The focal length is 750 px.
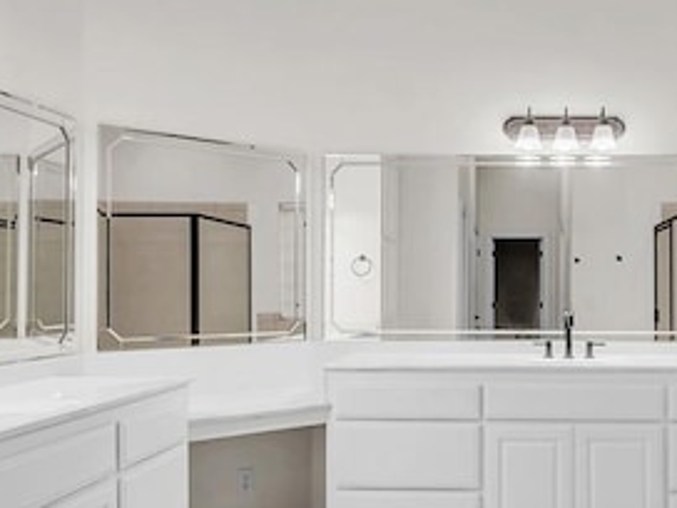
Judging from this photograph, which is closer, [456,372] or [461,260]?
[456,372]

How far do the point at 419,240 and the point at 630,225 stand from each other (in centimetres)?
98

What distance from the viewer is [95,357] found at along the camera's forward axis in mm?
3122

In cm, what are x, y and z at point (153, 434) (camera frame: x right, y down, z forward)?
(-55, 56, 245)

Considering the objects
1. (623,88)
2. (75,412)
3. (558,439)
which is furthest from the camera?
(623,88)

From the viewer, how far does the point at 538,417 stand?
2803 mm

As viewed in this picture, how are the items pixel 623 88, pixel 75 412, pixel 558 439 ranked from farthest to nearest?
pixel 623 88, pixel 558 439, pixel 75 412

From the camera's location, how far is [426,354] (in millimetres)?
3379

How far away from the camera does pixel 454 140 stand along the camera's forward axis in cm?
346

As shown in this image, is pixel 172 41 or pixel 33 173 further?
pixel 172 41

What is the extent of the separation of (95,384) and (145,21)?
1.54 m

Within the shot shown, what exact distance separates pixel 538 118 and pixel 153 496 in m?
2.22

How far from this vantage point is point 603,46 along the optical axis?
3313mm

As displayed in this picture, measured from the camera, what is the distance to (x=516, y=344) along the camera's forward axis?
336cm

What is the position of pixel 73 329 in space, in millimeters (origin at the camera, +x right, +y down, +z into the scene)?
(-952, 293, 3059)

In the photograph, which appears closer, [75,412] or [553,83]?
[75,412]

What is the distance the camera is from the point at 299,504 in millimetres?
3508

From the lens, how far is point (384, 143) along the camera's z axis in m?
3.50

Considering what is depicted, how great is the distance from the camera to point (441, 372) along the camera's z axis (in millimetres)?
2913

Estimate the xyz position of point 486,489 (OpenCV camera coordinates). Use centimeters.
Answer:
(58, 92, 283)

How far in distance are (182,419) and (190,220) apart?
0.96 m

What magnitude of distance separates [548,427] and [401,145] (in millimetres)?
1451

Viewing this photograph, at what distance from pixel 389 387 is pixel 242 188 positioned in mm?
1106
